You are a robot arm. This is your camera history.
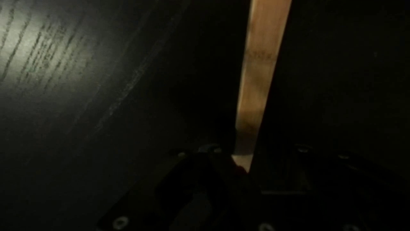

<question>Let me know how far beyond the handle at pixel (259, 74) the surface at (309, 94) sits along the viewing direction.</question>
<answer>0.025 m</answer>
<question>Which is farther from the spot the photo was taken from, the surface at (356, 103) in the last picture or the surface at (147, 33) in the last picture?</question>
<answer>the surface at (356, 103) in the last picture</answer>
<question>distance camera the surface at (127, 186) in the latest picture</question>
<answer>0.097 m</answer>
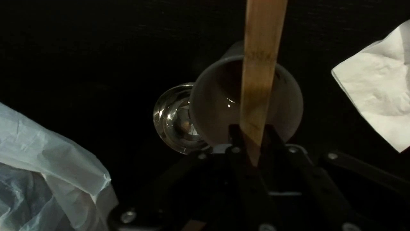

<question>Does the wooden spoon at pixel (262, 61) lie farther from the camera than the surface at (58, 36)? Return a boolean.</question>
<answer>false</answer>
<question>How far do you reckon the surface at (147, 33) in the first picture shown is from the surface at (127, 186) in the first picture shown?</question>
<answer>0.088 m</answer>
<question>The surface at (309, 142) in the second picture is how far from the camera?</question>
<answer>0.403 m</answer>
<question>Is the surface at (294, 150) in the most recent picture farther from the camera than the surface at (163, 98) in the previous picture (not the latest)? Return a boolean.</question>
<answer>false</answer>
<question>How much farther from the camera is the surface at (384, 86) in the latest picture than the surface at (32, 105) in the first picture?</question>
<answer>0.185 m</answer>
